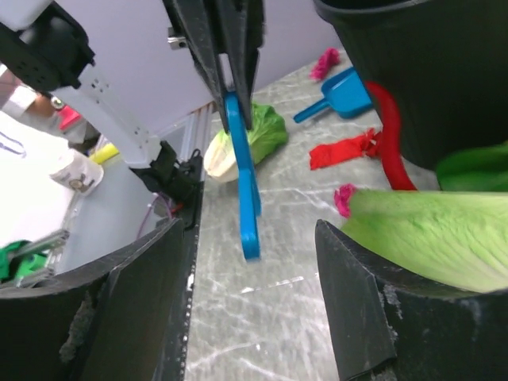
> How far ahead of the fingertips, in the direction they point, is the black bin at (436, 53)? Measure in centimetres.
The black bin at (436, 53) is 18.2 centimetres ahead.
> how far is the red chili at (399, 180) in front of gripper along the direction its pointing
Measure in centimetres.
That'd be 13.7 centimetres.
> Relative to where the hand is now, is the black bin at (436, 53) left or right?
Right.
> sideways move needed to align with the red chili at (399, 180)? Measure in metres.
0.152 metres right to line up with the red chili at (399, 180).
